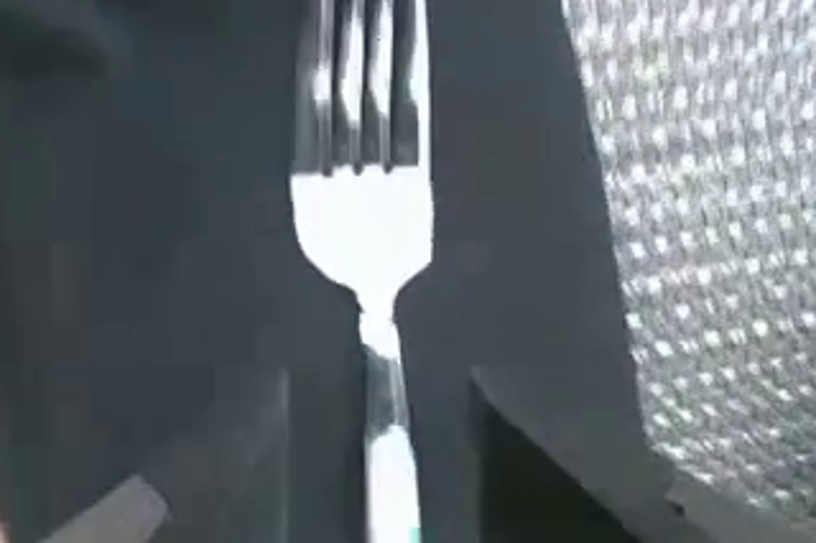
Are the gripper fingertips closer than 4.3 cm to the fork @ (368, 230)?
No.
